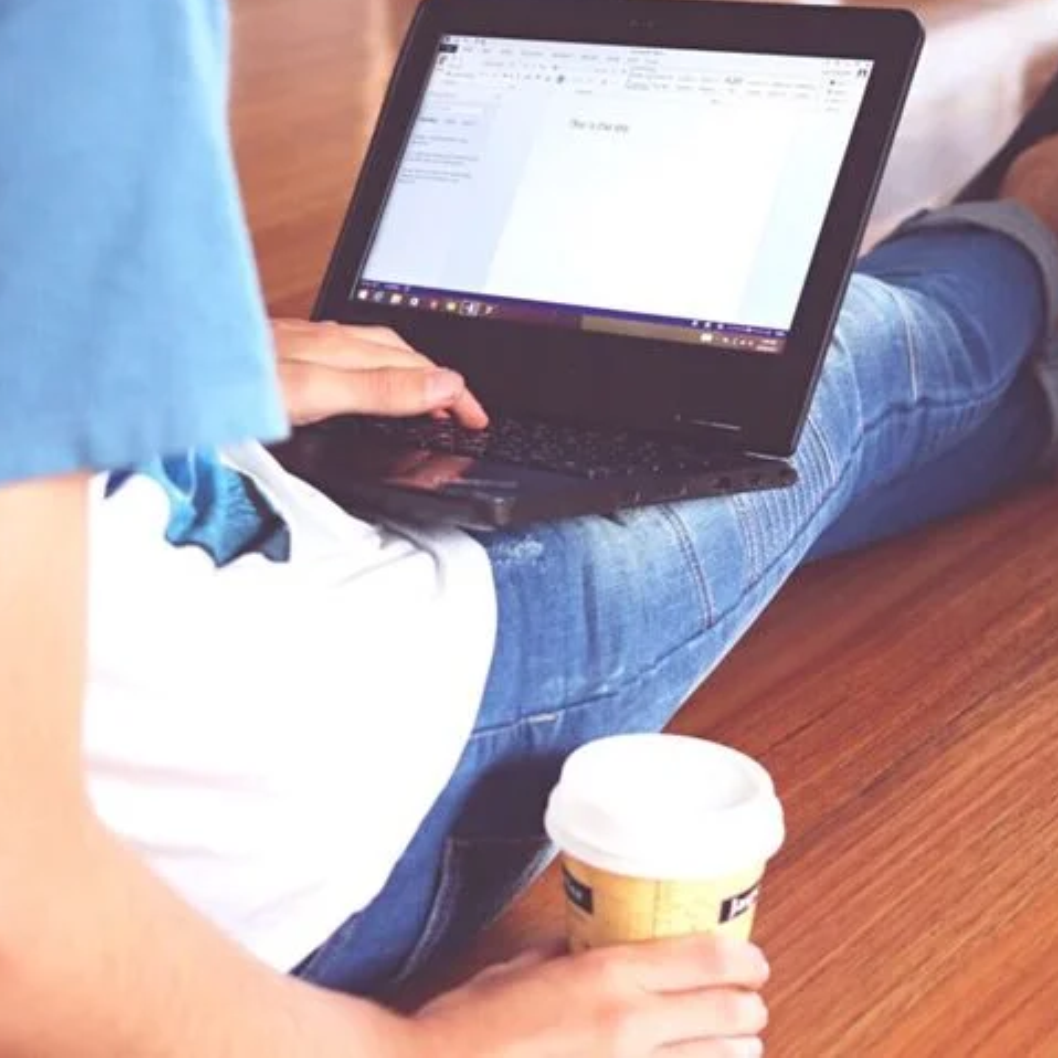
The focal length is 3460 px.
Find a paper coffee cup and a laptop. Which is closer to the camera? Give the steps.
Paper coffee cup: pixel (661, 838), depth ~ 138.4 cm
Laptop: pixel (606, 244), depth ~ 166.6 cm
Compare the depths: 138.4 < 166.6
Answer: paper coffee cup
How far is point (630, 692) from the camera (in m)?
1.522
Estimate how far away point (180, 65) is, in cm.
115.5
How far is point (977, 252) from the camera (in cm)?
189.2
